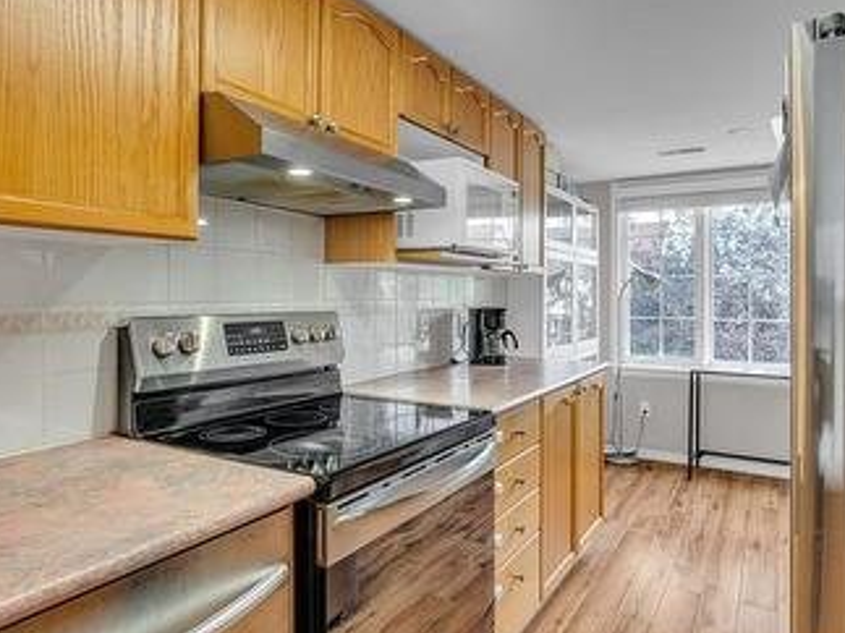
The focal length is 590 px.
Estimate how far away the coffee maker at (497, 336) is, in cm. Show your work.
Opposite edges: (492, 307), (492, 365)
Actual size ≈ 32.4 cm
Apparent size = 365 − 307 = 58 px
Depth = focal length × actual size / apparent size = 590 × 32.4 / 58 = 329.6 cm
